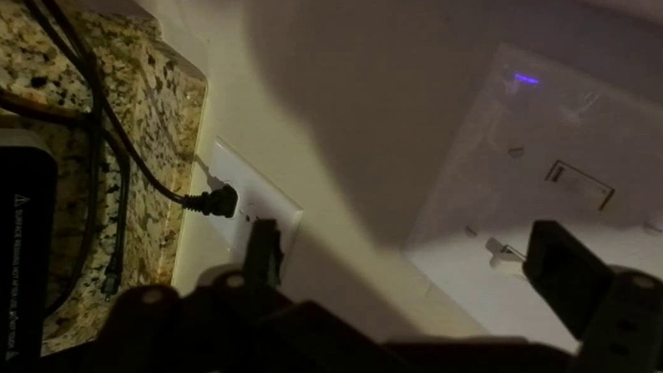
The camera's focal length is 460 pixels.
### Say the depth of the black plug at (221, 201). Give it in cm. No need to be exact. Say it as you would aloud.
Thirty-eight centimetres.

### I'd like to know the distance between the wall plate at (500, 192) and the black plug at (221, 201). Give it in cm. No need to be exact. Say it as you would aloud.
Twenty-three centimetres.

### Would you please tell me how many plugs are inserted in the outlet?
Just one

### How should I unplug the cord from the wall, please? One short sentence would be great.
Please grip the plug itself and pull it straight out, rather than tugging on the cord.

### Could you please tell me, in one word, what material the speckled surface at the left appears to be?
Granite

